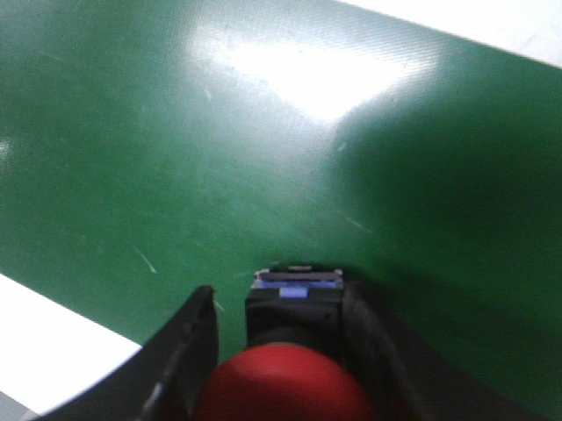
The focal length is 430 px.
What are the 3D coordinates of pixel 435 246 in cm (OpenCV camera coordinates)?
(5.3, 1.5, 14.7)

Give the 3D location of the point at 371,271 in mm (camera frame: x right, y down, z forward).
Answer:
(33, 25, 153)

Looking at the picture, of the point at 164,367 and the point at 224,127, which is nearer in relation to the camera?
the point at 164,367

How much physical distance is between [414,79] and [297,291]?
0.261ft

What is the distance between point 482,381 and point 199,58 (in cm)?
15.1

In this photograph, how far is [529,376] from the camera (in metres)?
0.14

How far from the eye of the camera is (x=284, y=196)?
0.16 meters

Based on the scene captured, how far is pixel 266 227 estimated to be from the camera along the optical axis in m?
0.16

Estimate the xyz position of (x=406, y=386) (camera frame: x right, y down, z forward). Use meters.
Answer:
(0.020, 0.030, 0.069)

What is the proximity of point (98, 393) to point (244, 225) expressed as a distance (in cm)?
9.8

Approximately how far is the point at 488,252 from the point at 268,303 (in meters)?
0.08

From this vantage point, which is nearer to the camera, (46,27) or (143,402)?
(143,402)

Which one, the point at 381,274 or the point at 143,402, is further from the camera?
the point at 381,274

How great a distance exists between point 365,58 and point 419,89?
2.1cm

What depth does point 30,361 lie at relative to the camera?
20.1cm

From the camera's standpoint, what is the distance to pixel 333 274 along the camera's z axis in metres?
0.13

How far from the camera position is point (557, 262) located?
13.8 cm

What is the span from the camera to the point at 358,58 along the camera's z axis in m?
0.15

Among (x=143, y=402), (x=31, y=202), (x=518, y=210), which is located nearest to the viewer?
(x=143, y=402)

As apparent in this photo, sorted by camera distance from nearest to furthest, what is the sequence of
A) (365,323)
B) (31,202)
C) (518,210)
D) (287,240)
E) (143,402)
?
(143,402)
(365,323)
(518,210)
(287,240)
(31,202)

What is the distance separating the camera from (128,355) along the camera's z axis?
0.18 m

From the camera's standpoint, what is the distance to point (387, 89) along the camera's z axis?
14.5cm

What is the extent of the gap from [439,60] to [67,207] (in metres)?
0.15
